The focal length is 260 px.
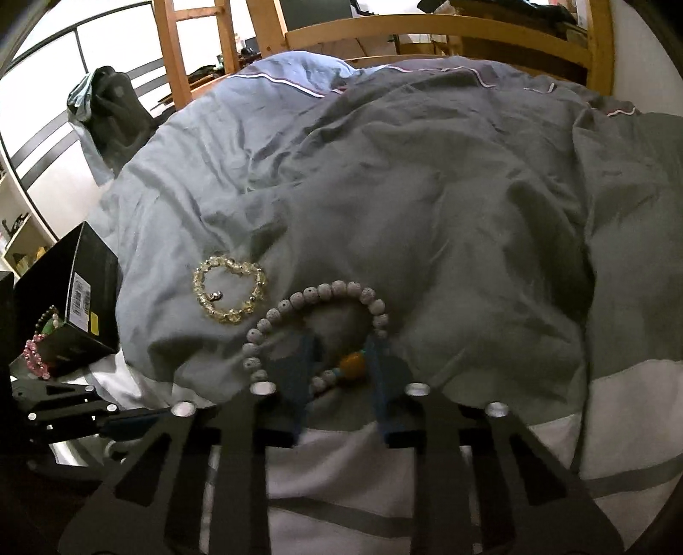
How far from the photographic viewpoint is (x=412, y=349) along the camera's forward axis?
4.60 inches

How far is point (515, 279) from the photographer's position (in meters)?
0.099

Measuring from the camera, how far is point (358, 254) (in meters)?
0.143

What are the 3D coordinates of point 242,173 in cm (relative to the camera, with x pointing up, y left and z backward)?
(11.3, 10.9, -25.9)

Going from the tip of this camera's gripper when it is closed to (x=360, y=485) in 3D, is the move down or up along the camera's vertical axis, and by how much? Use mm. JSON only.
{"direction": "down", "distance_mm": 46}

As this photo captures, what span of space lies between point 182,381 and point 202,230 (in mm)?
123

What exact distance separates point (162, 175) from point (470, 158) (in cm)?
31.8

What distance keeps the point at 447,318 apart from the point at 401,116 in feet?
0.743

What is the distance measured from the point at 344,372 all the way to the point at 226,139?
34.0 centimetres

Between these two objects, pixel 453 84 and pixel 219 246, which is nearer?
pixel 219 246

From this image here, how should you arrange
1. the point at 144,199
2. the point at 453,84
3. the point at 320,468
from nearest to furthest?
1. the point at 320,468
2. the point at 144,199
3. the point at 453,84

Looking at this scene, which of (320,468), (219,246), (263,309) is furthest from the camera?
(219,246)

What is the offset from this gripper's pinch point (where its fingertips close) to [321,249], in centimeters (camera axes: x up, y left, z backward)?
(5.2, 1.3, -1.8)

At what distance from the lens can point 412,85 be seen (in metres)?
0.284

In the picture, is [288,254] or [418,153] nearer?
[288,254]

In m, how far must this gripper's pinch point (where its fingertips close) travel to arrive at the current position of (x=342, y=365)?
0.020

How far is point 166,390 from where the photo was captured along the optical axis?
4.49 inches

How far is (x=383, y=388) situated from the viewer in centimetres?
8.0

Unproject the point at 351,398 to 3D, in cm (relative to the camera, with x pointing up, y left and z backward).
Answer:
(-5.2, -0.4, -10.5)

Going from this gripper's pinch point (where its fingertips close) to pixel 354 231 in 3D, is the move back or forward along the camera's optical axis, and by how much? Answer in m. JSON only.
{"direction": "forward", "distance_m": 0.023}

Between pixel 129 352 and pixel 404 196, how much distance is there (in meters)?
0.202

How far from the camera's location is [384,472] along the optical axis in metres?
0.081

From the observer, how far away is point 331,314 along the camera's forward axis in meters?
0.127

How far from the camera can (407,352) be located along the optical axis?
117 millimetres

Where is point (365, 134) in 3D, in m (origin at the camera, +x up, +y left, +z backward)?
(0.141, -0.023, -0.235)

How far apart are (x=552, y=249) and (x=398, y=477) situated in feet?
0.441

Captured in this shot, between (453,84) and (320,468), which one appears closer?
(320,468)
